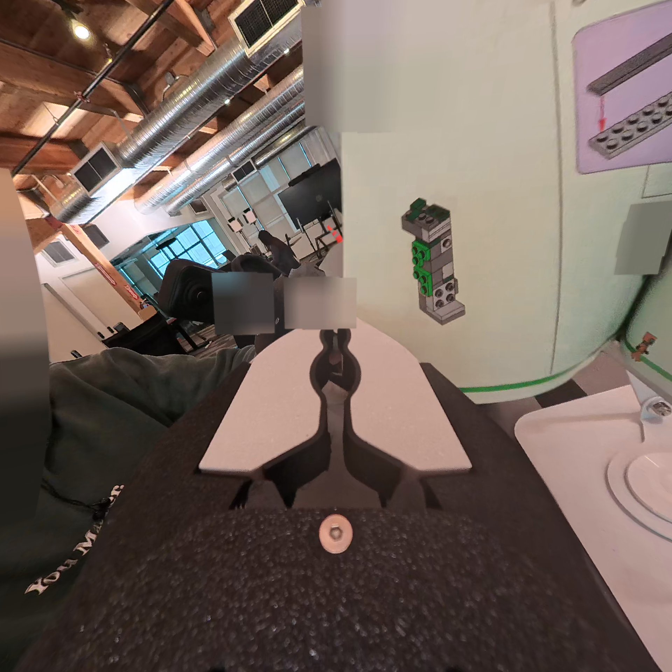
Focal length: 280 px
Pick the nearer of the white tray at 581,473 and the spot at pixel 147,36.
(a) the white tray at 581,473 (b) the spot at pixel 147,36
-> a
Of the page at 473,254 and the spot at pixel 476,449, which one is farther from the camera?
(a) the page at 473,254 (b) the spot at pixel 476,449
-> a
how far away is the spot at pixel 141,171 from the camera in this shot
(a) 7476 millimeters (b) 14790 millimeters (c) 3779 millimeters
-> c
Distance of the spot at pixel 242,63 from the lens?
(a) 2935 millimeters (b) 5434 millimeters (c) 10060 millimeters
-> a
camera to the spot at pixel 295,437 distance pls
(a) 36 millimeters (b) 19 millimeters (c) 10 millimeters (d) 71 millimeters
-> d
